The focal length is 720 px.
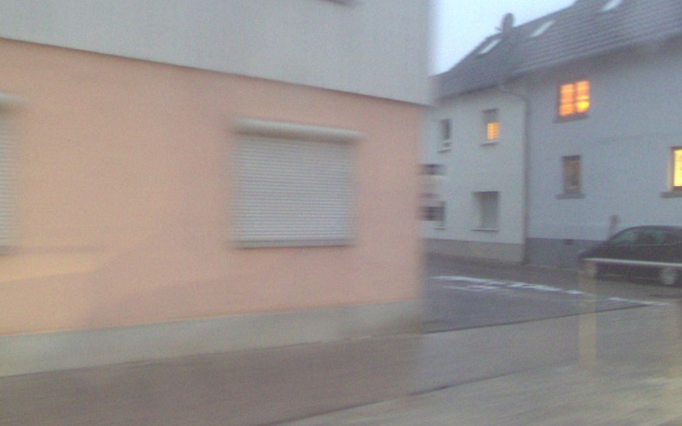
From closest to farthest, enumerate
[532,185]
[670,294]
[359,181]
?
[359,181], [670,294], [532,185]

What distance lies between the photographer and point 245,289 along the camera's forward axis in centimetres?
766

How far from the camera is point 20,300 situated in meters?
6.21

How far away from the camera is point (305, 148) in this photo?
8139 millimetres

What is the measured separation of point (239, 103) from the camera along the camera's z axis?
7.61 m

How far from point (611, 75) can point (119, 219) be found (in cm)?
1877

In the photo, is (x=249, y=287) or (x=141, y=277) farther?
(x=249, y=287)

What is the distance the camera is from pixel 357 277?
343 inches

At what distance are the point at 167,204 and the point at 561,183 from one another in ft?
62.6

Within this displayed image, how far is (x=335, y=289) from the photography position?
846 centimetres

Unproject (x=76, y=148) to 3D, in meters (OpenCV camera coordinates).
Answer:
(-2.38, -0.55, 6.51)

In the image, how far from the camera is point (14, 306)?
619cm

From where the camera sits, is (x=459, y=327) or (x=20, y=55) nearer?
(x=20, y=55)

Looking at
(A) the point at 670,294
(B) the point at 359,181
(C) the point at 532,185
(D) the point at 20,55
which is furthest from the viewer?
(C) the point at 532,185

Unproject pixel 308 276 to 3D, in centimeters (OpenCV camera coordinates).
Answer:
(-38, 69, 821)

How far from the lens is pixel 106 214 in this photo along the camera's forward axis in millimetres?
6707

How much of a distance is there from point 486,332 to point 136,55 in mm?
5384

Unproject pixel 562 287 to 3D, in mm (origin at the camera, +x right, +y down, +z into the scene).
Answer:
(4619, 1501, 15104)

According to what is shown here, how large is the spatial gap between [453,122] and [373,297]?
70.0 ft

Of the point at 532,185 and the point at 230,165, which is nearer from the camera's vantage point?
the point at 230,165

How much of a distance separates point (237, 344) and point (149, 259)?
4.21 ft

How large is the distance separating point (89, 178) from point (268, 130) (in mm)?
1961

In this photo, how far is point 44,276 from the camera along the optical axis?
636cm
